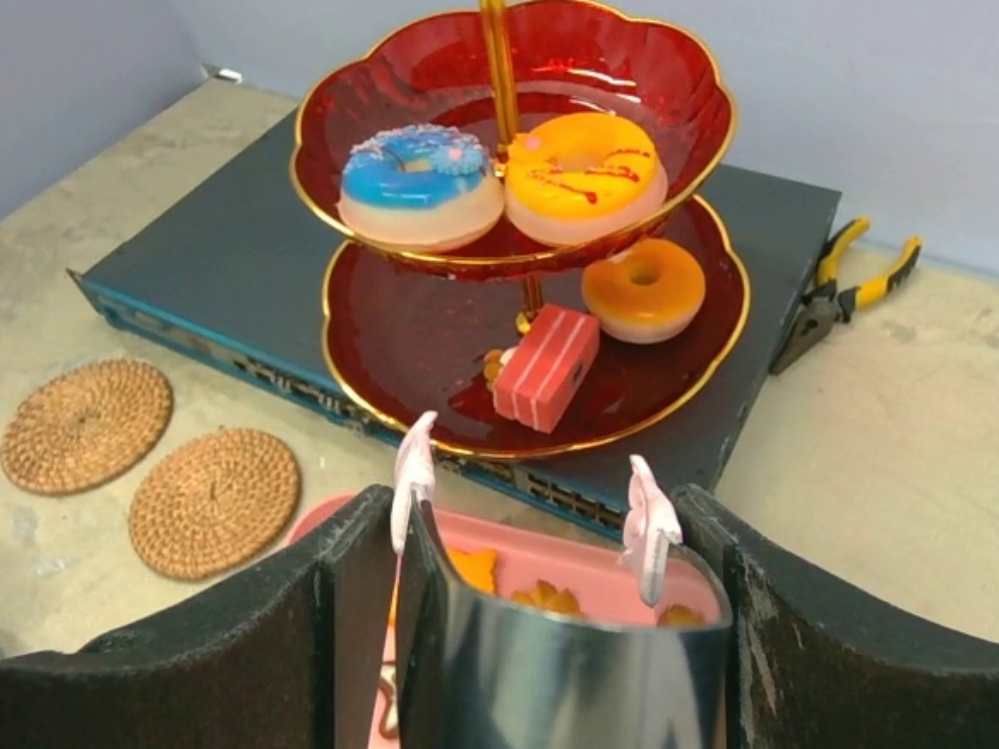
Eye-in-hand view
1. Which way in the image would the orange donut near (x=641, y=283) need to slide to cover the blue donut near (x=418, y=163), left or right?
A: left B: right
A: left
2. To approach the blue donut near (x=418, y=163) from the side facing the orange donut near (x=641, y=283), do I come in from the right or left, in the camera view?
A: left B: right
B: right
